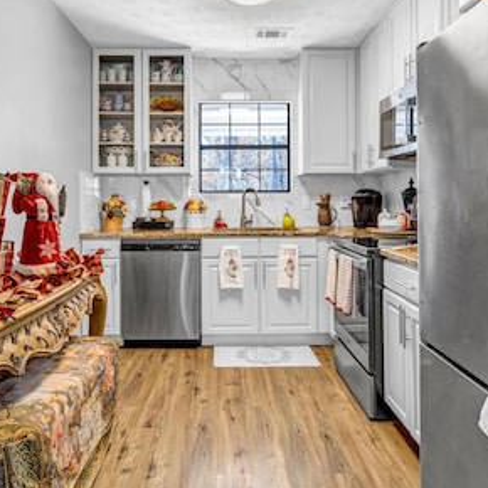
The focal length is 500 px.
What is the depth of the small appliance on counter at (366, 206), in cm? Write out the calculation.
Edges: (366, 188), (366, 228)
Physical size ≈ 34.0 cm
Size in pixels = 228 - 188 = 40 px
Depth = focal length * physical size / size in pixels = 500 * 34.0 / 40 = 425.0 cm
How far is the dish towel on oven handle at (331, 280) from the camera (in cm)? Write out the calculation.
Edges: (333, 249), (329, 303)
Physical size ≈ 36.9 cm
Size in pixels = sqrt((333 - 329)^2 + (303 - 249)^2) = 54 px
Depth = focal length * physical size / size in pixels = 500 * 36.9 / 54 = 341.7 cm
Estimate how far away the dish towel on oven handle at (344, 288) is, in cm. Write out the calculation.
Edges: (344, 254), (344, 315)
Physical size ≈ 37.4 cm
Size in pixels = 315 - 254 = 61 px
Depth = focal length * physical size / size in pixels = 500 * 37.4 / 61 = 306.6 cm
